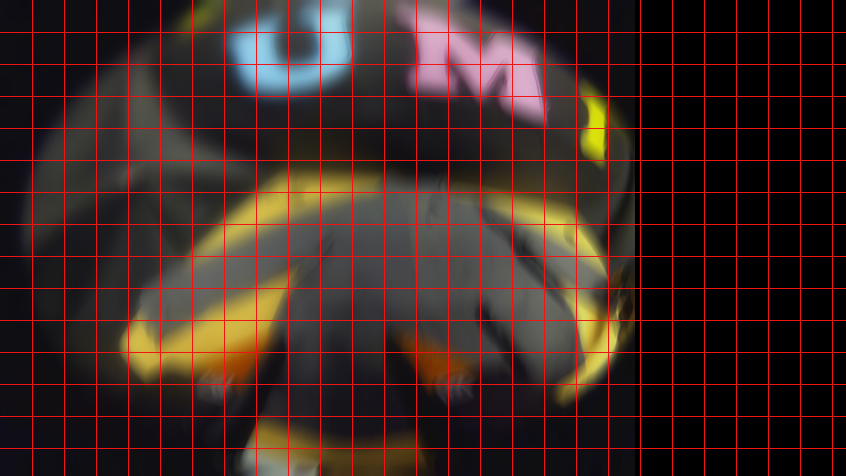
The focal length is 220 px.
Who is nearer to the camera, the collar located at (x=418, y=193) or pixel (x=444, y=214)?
pixel (x=444, y=214)
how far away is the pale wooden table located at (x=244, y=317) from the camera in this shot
29.0 cm
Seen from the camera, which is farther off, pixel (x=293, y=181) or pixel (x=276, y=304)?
pixel (x=293, y=181)
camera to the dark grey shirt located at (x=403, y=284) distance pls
28.2 cm
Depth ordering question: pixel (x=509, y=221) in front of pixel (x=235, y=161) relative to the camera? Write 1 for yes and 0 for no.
1
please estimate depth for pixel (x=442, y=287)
26.0 cm
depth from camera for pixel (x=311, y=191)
61.5 cm
